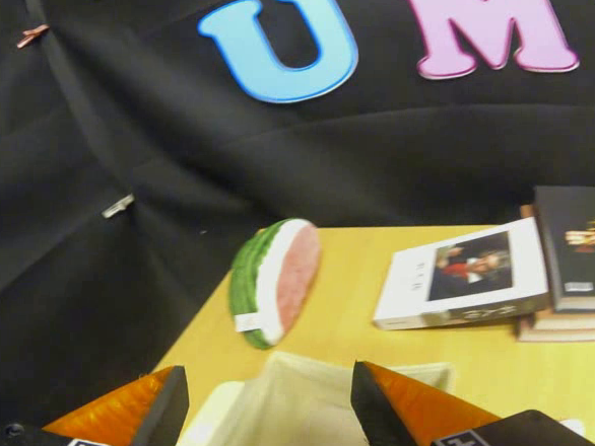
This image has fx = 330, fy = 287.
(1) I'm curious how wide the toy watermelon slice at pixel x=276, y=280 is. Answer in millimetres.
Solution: about 158 millimetres
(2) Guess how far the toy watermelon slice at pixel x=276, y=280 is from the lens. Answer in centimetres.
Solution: about 58.8 centimetres
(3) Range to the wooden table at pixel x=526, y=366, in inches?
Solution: about 13.3 inches
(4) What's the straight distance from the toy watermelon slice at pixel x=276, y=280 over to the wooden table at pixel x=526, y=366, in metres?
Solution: about 0.455 metres
